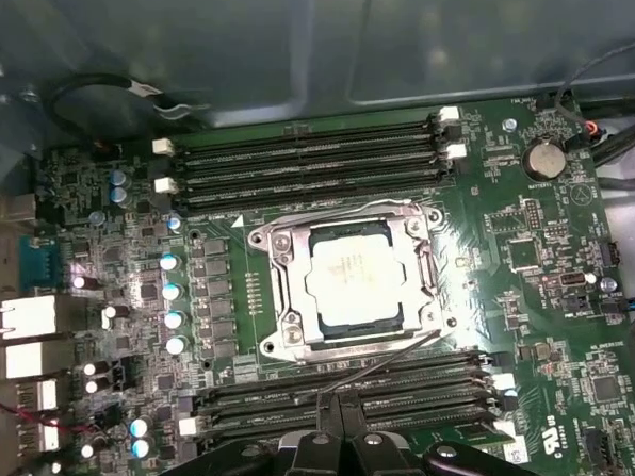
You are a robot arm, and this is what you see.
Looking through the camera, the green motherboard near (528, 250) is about 8.9 inches away.
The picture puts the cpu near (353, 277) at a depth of 8.3 inches.
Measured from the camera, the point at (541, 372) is 8.5 inches away.
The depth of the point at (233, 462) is 4.0 inches.
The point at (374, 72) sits 7.9 inches from the camera.
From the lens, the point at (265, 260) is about 8.6 inches away.
